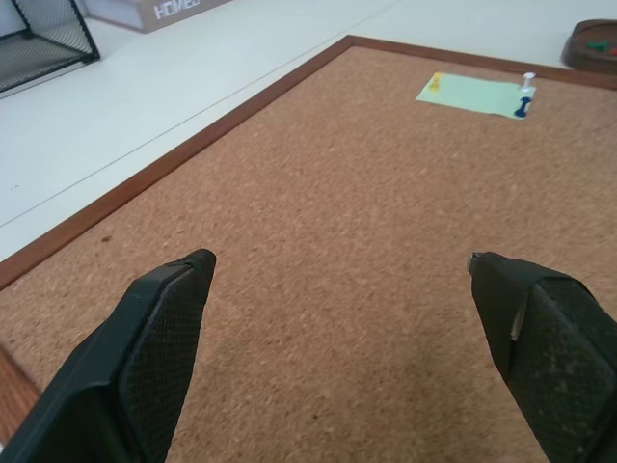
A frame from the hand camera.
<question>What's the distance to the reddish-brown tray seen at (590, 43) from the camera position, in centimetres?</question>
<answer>31.6</answer>
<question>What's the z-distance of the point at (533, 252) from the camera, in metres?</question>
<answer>0.173</answer>
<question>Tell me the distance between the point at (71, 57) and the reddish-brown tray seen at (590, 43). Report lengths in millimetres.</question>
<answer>527</answer>
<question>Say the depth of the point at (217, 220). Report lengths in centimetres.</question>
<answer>20.8</answer>
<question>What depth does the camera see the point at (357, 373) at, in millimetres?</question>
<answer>141</answer>
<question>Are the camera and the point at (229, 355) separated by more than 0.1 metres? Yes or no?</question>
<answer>Yes.</answer>
